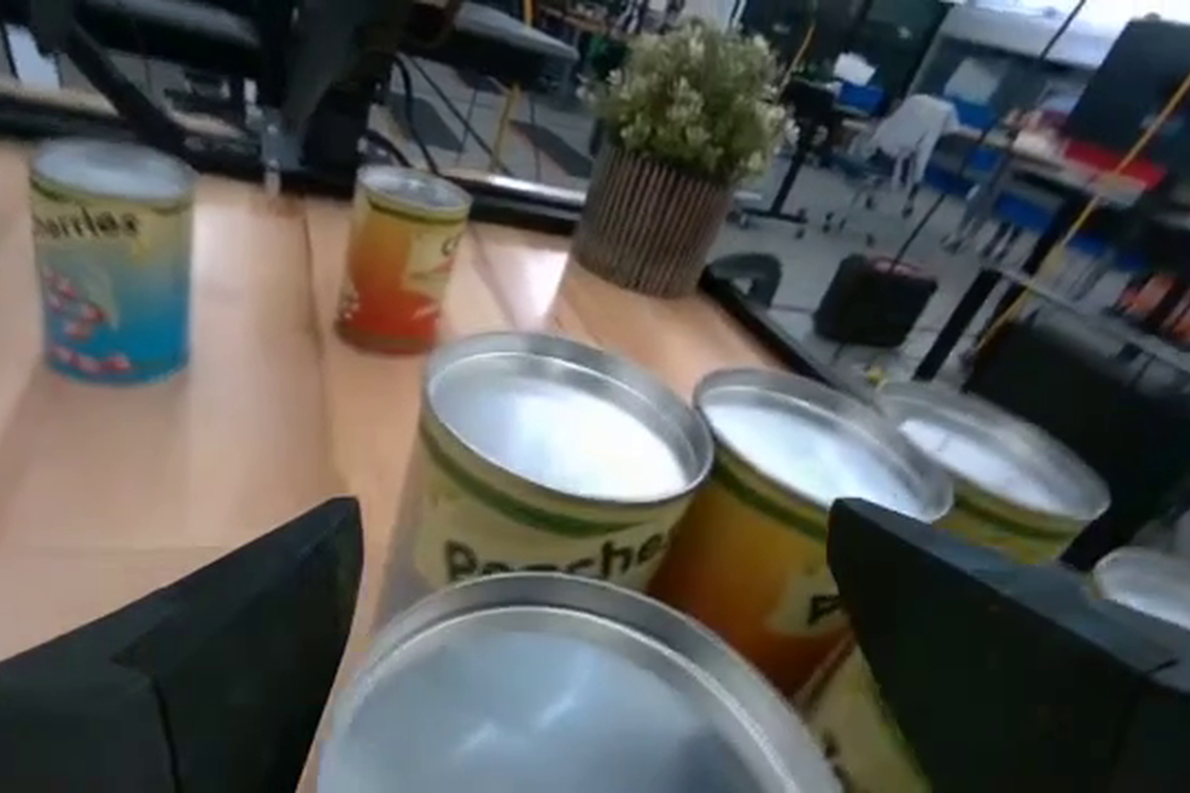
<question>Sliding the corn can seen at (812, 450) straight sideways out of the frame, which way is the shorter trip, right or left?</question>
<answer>Right</answer>
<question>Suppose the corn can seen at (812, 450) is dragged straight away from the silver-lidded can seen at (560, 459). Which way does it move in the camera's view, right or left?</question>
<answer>Right</answer>
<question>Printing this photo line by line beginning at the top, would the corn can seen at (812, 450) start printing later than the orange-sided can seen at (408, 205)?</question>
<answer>Yes</answer>
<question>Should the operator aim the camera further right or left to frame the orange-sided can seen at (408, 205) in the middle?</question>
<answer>Left</answer>
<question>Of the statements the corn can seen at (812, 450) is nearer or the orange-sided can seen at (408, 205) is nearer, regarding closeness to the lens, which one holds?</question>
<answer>The corn can is nearer</answer>
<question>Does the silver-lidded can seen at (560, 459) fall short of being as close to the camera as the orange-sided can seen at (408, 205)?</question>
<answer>No</answer>
